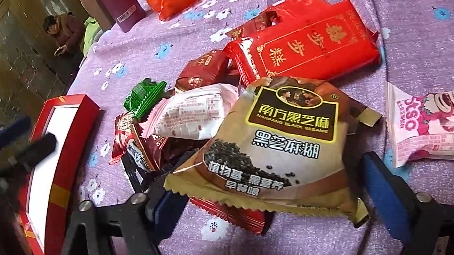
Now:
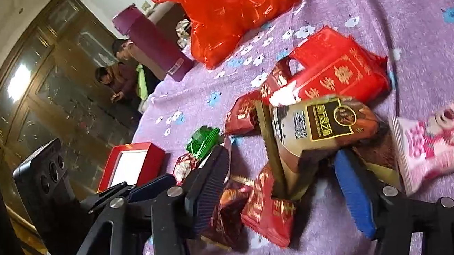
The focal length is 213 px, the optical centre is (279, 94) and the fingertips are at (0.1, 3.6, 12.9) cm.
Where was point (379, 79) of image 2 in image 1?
[374, 48]
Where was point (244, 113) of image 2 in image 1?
[201, 66]
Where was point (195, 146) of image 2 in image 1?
[135, 102]
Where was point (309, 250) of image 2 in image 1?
[282, 244]
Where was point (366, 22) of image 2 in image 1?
out of view
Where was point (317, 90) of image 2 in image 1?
[302, 44]
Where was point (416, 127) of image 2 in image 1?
[412, 100]
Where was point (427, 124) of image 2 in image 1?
[425, 100]
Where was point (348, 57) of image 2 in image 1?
[343, 17]
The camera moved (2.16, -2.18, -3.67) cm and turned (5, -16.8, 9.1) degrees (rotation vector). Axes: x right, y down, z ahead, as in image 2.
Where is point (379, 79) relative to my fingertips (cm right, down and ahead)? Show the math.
In image 1: (374, 48)
Lens distortion: noticeable, but triangulation still works here
Corrected for the turn = (374, 48) rotated by (-5, 16.8, -9.1) degrees = (450, 38)
Disparity in x = 450 − 379 = 71 px
Pixels from centre = 450 − 279 = 171 px
Depth = (focal length × move right − pixels from centre × move ahead) / disparity = (213 × 2.16 − 171 × (-3.67)) / 71 = (460.08 − (-627.57)) / 71 = 1087.65 / 71 = 15.3 cm
Right of the camera ≈ 7.8 cm
Down from the camera ≈ -1.2 cm
Offset = (right, down, depth) − fingertips = (7.8, -1.2, 15.3) − (0.1, 3.6, 12.9) = (7.7, -4.8, 2.4) cm
Is that point where the fingertips would close? no
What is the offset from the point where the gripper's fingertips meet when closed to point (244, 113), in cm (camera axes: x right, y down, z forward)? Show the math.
In image 1: (201, 66)
Lens distortion: too large to triangulate
Depth ≈ 21.7 cm
Right of the camera = (x − centre x) × depth / focal length = (244 − 279) × 21.7 / 213 = -3.6 cm
Down from the camera = (y − centre y) × depth / focal length = (113 − 94) × 21.7 / 213 = 1.9 cm
Offset = (right, down, depth) − fingertips = (-3.6, 1.9, 21.7) − (0.1, 3.6, 12.9) = (-3.7, -1.7, 8.8) cm
Is that point where the fingertips would close? no
